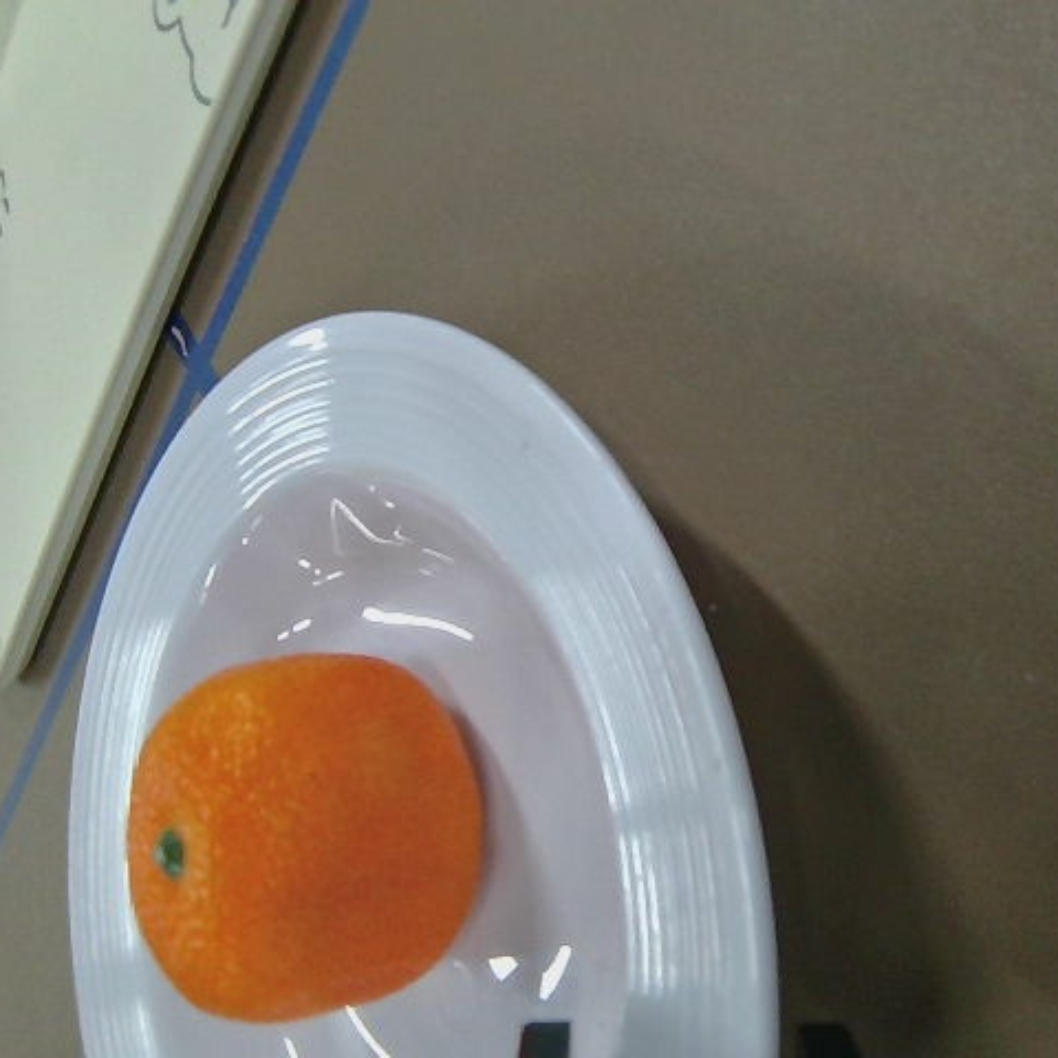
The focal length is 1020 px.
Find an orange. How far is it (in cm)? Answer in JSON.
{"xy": [303, 849], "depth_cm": 17.2}
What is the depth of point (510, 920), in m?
0.193
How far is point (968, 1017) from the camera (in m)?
0.146
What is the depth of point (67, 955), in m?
0.355
